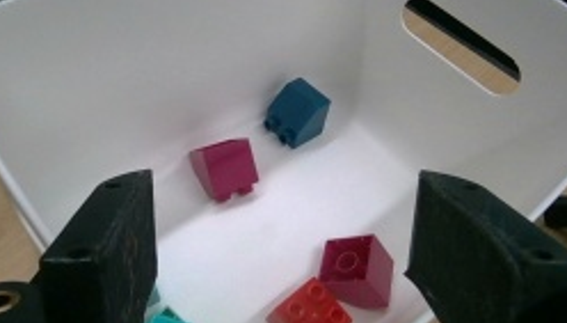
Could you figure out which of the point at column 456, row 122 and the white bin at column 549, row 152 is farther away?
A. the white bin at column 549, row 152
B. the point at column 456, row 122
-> B
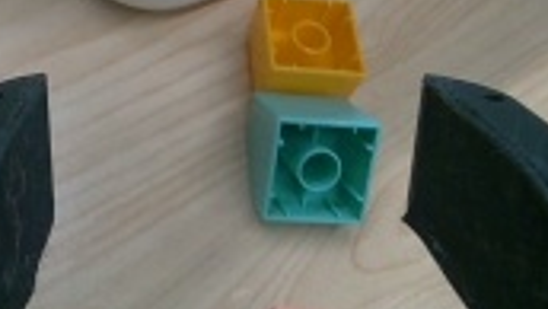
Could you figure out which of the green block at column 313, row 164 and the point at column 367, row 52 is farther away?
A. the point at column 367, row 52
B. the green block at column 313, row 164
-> A
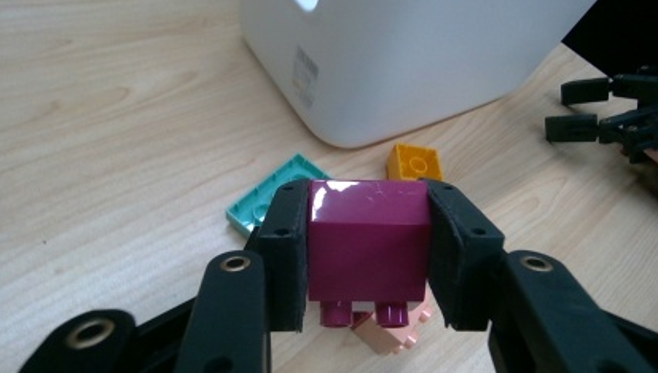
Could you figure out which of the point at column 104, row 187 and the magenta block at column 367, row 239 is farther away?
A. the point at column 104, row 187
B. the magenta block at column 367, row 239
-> A
